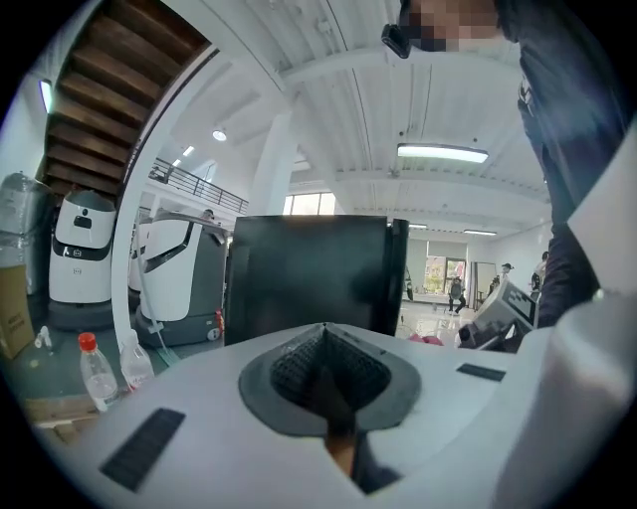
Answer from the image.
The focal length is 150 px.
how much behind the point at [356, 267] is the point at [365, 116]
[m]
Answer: 1.164 metres
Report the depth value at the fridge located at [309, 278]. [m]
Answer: 0.275 metres
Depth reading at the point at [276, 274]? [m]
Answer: 0.295 metres
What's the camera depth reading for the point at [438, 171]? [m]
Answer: 1.993 metres
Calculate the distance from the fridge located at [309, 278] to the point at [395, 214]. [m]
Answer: 4.352 metres
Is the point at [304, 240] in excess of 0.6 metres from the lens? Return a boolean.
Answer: False
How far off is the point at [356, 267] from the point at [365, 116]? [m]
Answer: 2.070 metres
